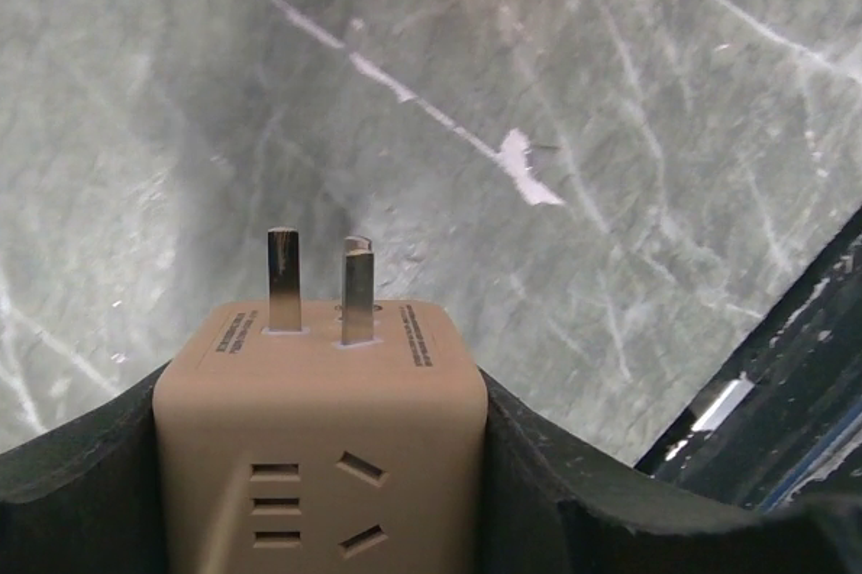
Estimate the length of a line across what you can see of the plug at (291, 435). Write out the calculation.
Actual span ≈ 5.4 cm
Opposite edges: (158, 435), (483, 435)
Span in the image = 483 − 158 = 325 px
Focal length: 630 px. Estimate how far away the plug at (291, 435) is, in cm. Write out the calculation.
Depth = focal length × actual span ÷ span in the image = 630 × 5.4 ÷ 325 = 10.5 cm
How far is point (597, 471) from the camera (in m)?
0.084
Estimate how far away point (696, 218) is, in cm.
22.6
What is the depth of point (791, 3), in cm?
20.2
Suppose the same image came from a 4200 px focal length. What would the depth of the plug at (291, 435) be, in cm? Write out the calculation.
Depth = focal length × actual span ÷ span in the image = 4200 × 5.4 ÷ 325 = 69.8 cm
